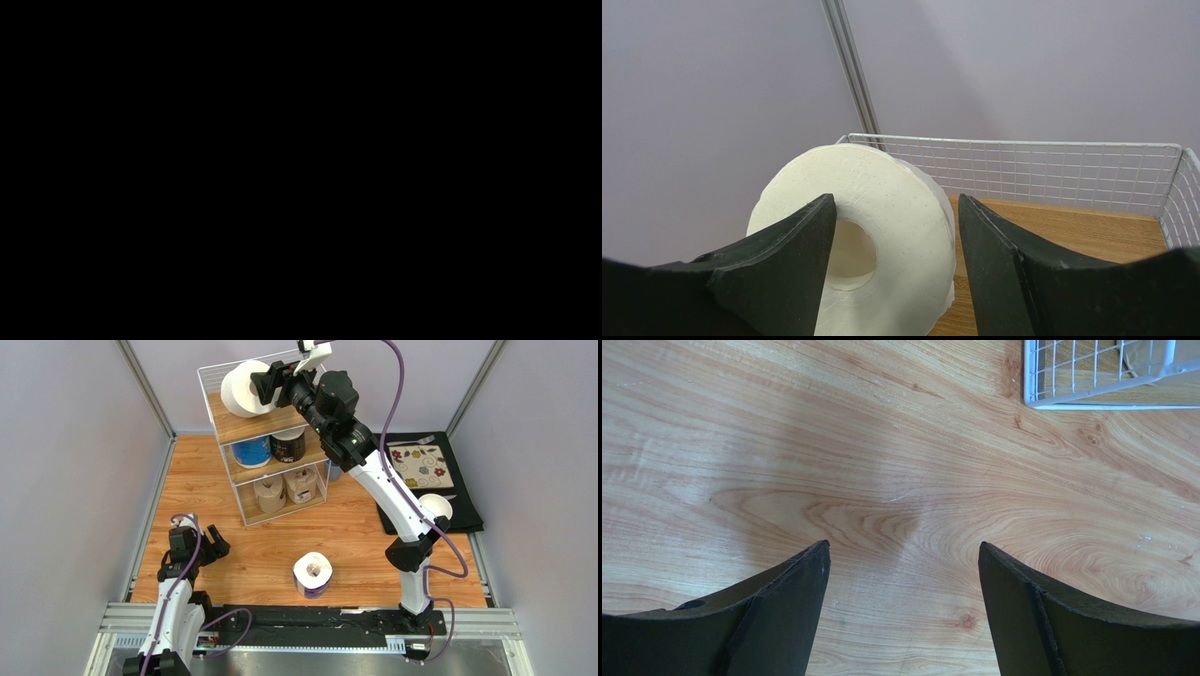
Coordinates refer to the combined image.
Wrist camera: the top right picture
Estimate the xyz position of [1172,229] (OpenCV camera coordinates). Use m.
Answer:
(0.209, 0.048, 0.227)

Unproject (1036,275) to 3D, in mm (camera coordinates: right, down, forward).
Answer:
(30, 23, 65)

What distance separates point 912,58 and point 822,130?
0.269 metres

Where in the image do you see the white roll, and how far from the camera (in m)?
[897, 210], 0.143 m

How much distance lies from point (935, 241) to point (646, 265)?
0.595 meters

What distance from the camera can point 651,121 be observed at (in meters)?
0.461

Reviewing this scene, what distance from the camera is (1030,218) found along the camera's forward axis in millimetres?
280

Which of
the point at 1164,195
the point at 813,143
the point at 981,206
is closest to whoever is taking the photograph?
the point at 981,206

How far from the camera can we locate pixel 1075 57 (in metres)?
0.395

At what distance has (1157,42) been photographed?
33.4 cm

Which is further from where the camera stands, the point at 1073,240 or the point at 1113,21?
the point at 1113,21

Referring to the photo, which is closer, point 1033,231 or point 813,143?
point 1033,231

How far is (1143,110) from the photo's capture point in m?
0.377

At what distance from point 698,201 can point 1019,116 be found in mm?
583

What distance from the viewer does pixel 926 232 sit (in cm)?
14.1

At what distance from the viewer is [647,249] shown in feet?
1.653

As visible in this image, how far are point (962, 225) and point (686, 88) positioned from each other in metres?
0.529

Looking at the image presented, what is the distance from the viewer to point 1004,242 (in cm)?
8.6
